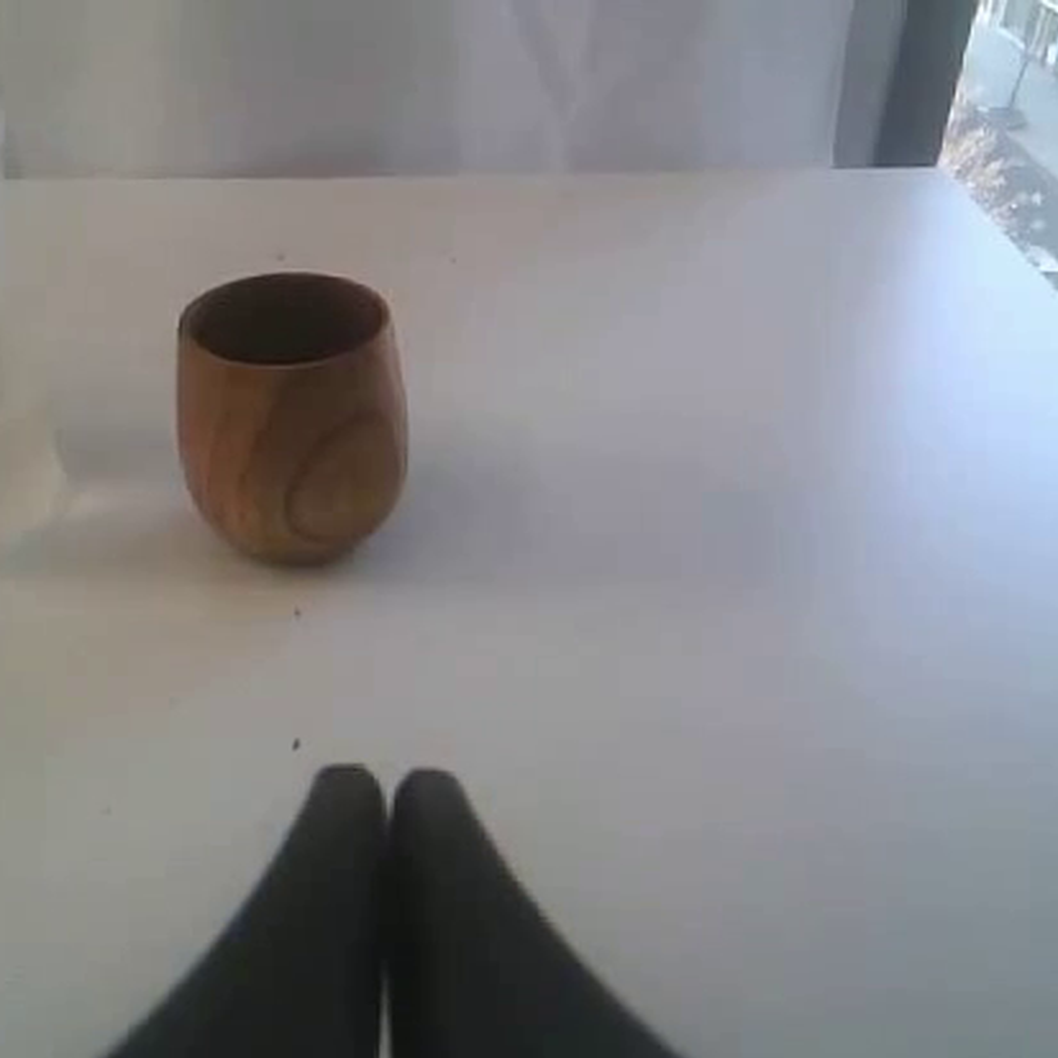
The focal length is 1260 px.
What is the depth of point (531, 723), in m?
0.392
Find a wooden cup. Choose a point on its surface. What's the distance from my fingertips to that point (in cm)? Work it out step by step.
Where the fingertips would meet: at (387, 914), depth ≈ 12.0 cm
Wooden cup: at (288, 411), depth ≈ 41.0 cm
Ahead = object depth - fingertip depth = 41.0 - 12.0 = 29.0 cm
Right of the fingertips ≈ -2.9 cm
Down from the fingertips ≈ -8.2 cm
Distance = √(ahead² + right² + down²) = √(29.0² + (-2.9)² + (-8.2)²) = 30.3 cm
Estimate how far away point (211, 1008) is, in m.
0.077
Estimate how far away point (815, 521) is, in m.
0.478
